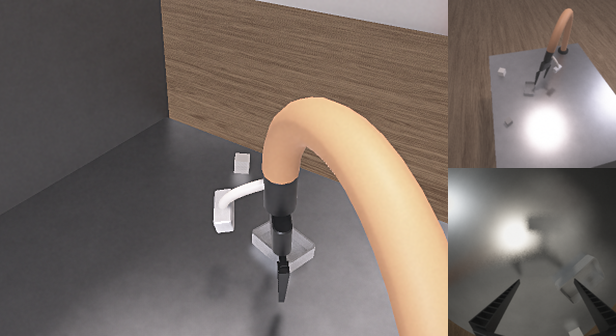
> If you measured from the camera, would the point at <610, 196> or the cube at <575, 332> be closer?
Going with the point at <610, 196>.
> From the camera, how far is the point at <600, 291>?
22.0 cm or so.
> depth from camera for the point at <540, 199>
Depth: 16.5 cm.
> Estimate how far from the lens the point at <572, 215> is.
Roughly 17.3 cm from the viewpoint.
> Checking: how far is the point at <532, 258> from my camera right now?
The camera is 18.9 cm from the point at <532, 258>.
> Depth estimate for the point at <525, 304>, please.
Close to 21.2 cm.
